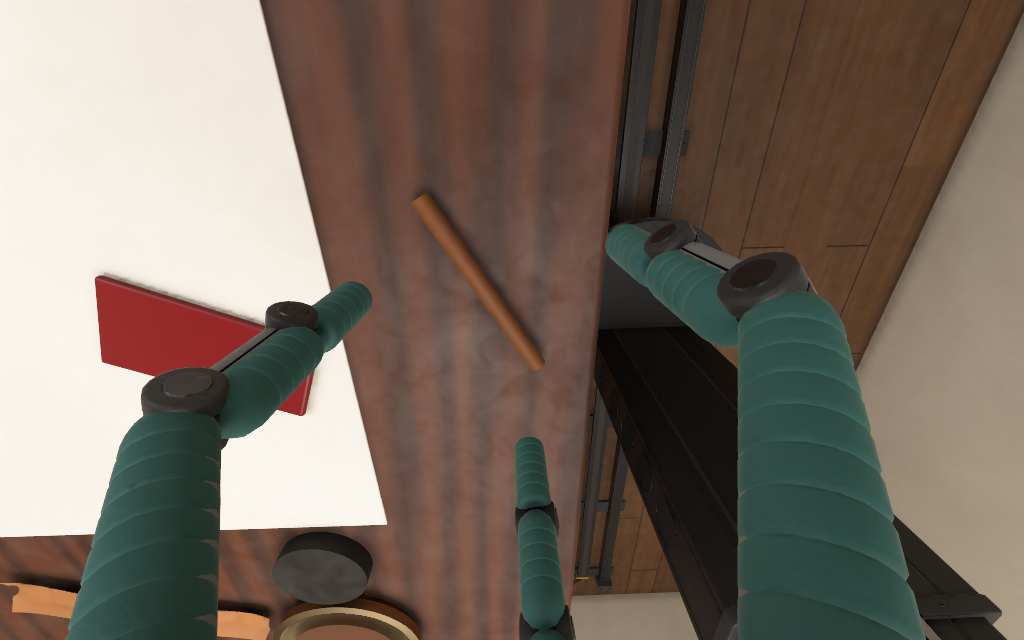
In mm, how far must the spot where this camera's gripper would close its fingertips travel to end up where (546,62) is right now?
206

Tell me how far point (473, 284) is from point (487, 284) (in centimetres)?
1.2

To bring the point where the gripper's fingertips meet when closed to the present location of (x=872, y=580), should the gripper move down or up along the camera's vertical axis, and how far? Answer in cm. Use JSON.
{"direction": "down", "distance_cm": 1.6}

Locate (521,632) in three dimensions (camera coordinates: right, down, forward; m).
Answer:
(0.003, 0.106, 0.123)

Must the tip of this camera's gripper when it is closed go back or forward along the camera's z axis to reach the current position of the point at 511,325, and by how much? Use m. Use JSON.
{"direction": "forward", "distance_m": 0.151}

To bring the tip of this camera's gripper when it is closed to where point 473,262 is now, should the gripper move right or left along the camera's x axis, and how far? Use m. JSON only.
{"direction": "left", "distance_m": 0.027}

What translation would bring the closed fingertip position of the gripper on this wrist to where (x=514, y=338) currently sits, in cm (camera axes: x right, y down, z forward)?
(0.7, 0.7, 15.6)

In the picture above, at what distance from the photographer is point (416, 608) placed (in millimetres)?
527

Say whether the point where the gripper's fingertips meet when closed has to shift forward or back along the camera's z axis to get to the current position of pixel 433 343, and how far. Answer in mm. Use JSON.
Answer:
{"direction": "forward", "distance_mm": 173}

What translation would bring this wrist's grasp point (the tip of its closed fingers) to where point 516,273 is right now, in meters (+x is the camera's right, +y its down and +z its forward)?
(0.008, -0.050, 0.146)

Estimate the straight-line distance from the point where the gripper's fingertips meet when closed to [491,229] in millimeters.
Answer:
155

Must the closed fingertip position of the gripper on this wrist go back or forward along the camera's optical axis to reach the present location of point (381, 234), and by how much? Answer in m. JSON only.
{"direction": "forward", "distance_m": 0.129}

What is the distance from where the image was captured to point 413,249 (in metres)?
0.30

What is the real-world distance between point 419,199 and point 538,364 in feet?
0.57

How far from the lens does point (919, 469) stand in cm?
109.1

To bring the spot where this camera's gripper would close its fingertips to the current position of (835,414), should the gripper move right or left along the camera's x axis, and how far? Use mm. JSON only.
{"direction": "right", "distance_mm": 48}

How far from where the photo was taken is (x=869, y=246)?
42.79 inches

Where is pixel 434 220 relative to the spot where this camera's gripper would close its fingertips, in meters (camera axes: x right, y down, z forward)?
(-0.055, -0.086, 0.110)

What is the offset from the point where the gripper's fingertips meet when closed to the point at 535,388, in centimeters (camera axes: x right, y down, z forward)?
(2.8, 6.0, 19.9)
